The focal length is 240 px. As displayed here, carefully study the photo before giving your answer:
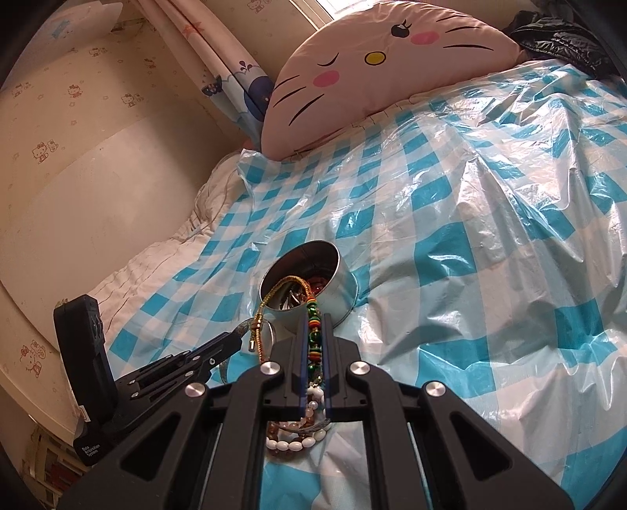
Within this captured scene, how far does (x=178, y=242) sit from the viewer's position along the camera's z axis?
69.1 centimetres

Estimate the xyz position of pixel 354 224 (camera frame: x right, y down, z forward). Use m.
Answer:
(0.056, -0.054, 0.330)

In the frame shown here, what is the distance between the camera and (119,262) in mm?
646

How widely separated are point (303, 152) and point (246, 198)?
0.323 metres

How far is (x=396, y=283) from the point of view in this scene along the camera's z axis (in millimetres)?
220

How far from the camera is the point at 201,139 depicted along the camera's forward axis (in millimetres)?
1048

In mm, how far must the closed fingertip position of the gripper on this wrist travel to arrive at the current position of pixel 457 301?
117

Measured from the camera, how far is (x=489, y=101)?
35.2 cm

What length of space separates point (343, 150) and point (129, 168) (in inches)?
33.45

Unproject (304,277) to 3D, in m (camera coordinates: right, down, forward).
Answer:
(-0.013, 0.017, 0.299)

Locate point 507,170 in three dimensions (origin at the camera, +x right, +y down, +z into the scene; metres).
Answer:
(0.228, -0.110, 0.201)

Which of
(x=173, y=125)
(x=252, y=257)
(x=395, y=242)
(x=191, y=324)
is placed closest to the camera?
(x=395, y=242)

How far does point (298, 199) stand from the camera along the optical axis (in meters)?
0.590

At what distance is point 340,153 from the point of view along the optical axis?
2.233 feet

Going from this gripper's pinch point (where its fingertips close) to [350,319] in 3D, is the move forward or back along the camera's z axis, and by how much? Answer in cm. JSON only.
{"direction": "forward", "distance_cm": 10.1}

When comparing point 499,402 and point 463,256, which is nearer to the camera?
point 499,402

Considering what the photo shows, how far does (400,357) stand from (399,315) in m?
0.038

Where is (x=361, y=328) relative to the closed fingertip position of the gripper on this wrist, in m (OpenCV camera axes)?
(0.042, 0.023, 0.083)

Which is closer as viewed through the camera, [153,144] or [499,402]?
[499,402]

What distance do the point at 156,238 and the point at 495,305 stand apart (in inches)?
39.04

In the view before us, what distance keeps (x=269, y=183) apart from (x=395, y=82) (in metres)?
0.560

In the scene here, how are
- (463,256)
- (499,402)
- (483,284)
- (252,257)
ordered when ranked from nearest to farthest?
(499,402) < (483,284) < (463,256) < (252,257)

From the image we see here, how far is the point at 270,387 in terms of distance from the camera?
0.072m

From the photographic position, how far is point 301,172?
755 mm

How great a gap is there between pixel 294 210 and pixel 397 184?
252mm

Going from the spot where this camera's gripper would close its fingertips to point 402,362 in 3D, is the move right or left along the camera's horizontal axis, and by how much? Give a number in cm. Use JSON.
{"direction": "right", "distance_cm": 6.6}
